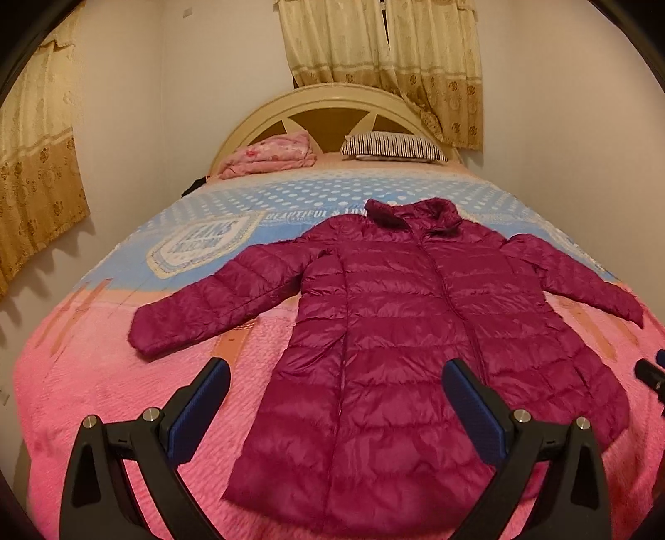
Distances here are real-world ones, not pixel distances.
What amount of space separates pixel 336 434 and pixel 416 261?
297 mm

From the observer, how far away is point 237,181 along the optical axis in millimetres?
1169

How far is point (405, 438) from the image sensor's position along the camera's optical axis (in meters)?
0.175

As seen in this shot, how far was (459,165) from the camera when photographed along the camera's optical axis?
138.8cm

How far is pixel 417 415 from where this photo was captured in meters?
0.192

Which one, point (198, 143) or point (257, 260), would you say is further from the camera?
point (198, 143)

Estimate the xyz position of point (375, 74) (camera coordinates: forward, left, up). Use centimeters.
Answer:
(128.2, -28.2, 143.0)

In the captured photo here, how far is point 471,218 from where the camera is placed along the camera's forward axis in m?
0.629

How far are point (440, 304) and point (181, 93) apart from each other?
2.338 m

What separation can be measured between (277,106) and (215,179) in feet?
2.284

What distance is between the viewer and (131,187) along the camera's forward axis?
1.353 meters

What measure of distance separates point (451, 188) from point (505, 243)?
512 mm

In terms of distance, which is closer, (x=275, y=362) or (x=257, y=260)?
(x=275, y=362)

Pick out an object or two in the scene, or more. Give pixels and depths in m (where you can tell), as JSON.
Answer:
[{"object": "coat", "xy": [399, 332], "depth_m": 0.275}, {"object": "bed", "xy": [104, 399]}]

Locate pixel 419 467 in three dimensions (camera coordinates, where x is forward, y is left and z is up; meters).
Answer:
(0.152, -0.066, -0.141)

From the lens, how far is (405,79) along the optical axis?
51.14 inches

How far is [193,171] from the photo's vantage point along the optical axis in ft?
5.693

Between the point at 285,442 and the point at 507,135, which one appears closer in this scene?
the point at 285,442
